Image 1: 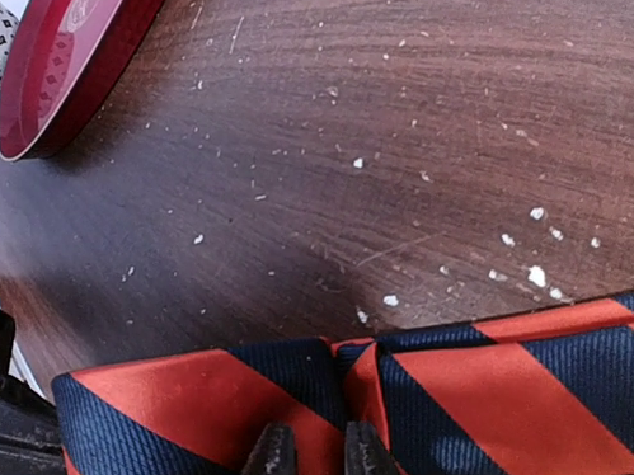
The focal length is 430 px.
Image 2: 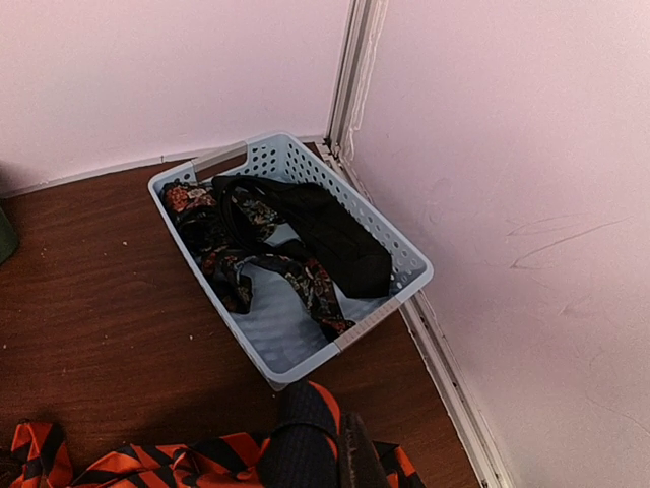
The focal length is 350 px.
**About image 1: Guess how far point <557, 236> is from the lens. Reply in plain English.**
It's roughly 9.4 centimetres from the lens.

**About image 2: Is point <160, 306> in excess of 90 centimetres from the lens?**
Nope

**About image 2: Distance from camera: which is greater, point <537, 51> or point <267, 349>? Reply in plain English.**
I'd go with point <267, 349>.

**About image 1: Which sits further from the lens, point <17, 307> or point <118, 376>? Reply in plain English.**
That would be point <17, 307>.

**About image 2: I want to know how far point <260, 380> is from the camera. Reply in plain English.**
Close to 33.9 centimetres.

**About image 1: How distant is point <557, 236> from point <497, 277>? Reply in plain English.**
Approximately 1.8 centimetres.

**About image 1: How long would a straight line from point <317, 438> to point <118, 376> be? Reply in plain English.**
Roughly 4.6 centimetres.

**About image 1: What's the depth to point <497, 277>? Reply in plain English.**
Looks like 10.2 centimetres.

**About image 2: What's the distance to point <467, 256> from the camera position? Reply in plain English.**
Its depth is about 38.8 centimetres.

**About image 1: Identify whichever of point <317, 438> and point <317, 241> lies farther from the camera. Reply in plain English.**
Point <317, 241>, it's more distant.

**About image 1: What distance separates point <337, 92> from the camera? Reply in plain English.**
Point <337, 92> sits about 13.6 centimetres away.

